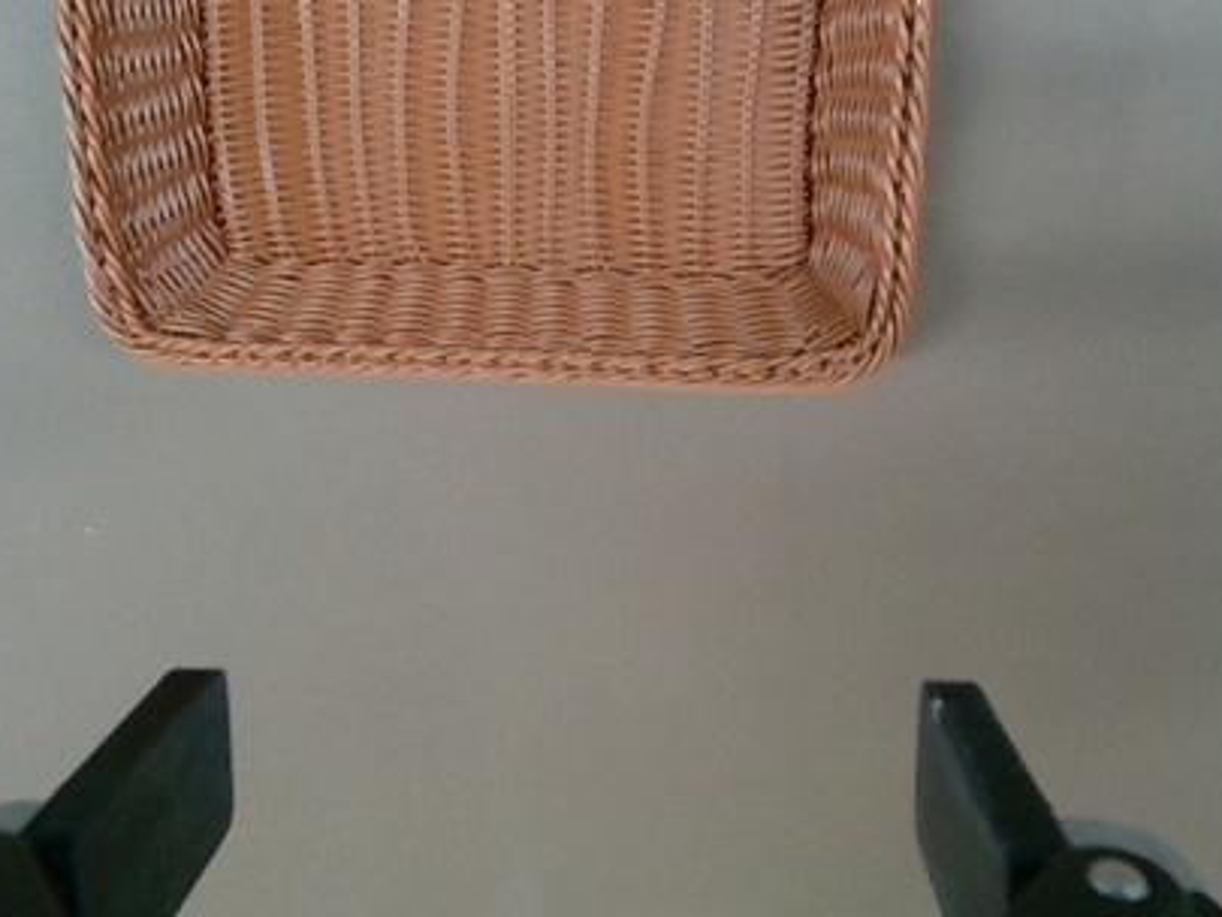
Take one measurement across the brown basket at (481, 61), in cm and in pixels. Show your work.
Actual size ≈ 34.6 cm
Edges: (62, 57), (925, 76)
Size in pixels = √((925 − 62)² + (76 − 57)²) = 863 px
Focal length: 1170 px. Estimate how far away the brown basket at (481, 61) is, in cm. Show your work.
Depth = focal length × actual size / size in pixels = 1170 × 34.6 / 863 = 46.9 cm
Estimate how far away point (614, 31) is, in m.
0.516
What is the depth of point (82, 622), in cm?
59.7
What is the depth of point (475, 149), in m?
0.531
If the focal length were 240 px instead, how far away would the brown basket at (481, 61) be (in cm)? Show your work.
Depth = focal length × actual size / size in pixels = 240 × 34.6 / 863 = 9.6 cm
